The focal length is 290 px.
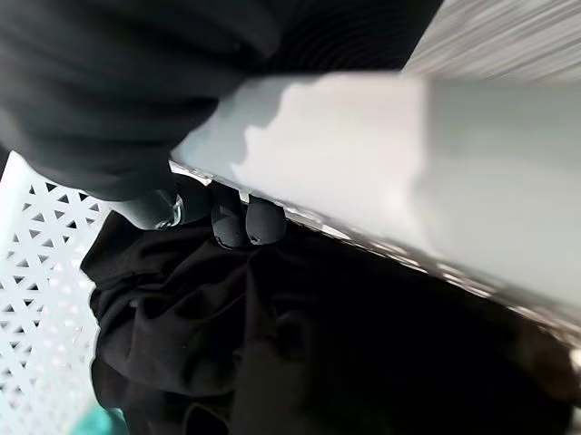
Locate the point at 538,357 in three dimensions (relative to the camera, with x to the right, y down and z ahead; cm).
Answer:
(8.9, 4.3, 9.6)

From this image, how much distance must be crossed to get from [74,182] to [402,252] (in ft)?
0.264

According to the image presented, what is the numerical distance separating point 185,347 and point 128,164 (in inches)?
3.11

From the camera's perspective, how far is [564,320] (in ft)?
0.178

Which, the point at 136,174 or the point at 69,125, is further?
the point at 136,174

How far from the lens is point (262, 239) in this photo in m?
0.107

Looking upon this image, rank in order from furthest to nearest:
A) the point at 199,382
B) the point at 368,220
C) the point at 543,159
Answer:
1. the point at 199,382
2. the point at 368,220
3. the point at 543,159

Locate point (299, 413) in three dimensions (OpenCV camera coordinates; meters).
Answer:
(0.006, 0.051, 0.081)

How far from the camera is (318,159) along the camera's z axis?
0.194 ft

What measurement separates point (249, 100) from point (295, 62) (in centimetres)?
1.3

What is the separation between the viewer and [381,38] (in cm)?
6.5

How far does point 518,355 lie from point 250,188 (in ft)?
0.355

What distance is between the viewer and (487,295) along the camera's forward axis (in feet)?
0.246

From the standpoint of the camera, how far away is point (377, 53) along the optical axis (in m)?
0.069

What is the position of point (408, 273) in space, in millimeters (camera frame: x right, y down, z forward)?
(56, 18, 121)

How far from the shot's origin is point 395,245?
0.061 m

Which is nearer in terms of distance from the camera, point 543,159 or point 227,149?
point 543,159

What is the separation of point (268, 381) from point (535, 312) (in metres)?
0.071

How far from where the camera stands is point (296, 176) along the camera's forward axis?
0.213 feet

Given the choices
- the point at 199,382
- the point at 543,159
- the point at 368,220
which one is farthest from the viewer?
the point at 199,382

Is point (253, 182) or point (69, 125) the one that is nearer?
point (69, 125)

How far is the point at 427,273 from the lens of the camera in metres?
0.099
